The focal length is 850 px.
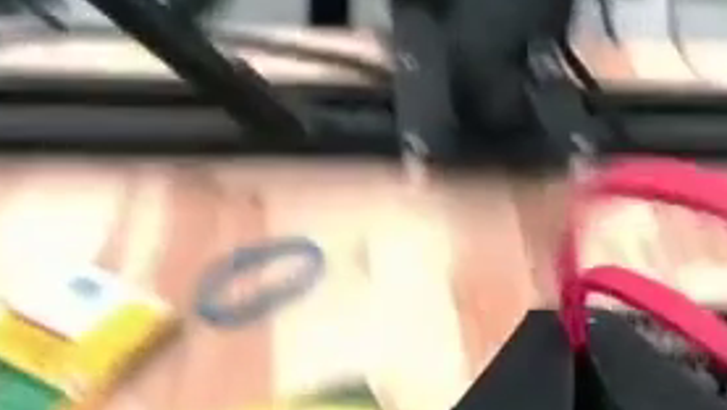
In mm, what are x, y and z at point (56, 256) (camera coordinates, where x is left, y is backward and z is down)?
(159, -477, 27)

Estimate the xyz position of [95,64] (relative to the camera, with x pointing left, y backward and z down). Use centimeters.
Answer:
(17.9, -61.0, -9.6)

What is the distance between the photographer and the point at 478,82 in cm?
53.6

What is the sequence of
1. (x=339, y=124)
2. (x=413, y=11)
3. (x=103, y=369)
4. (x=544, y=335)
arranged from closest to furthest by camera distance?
(x=544, y=335)
(x=103, y=369)
(x=339, y=124)
(x=413, y=11)

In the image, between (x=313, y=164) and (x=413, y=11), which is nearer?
(x=313, y=164)

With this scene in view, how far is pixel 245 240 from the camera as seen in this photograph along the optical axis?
48.9 centimetres

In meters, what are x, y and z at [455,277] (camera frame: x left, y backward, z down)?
(-0.051, -0.464, 0.039)

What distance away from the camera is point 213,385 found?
1.334 feet

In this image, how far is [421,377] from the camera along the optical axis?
409 millimetres

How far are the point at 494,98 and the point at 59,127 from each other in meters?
0.27

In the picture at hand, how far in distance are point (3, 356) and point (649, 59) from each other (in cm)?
49.8

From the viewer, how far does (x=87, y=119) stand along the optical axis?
1.821ft

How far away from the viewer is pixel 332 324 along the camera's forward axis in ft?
1.43

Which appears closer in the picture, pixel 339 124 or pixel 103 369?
pixel 103 369

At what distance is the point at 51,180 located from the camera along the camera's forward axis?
0.53 meters

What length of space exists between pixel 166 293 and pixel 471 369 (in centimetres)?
16.1

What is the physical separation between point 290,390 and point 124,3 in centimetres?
23.3

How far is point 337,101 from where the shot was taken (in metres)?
0.57

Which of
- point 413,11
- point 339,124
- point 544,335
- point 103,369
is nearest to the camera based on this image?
point 544,335

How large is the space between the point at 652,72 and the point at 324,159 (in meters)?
0.27

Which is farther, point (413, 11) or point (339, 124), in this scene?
point (413, 11)

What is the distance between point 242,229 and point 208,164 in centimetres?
7.0

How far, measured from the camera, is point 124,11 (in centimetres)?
48.9
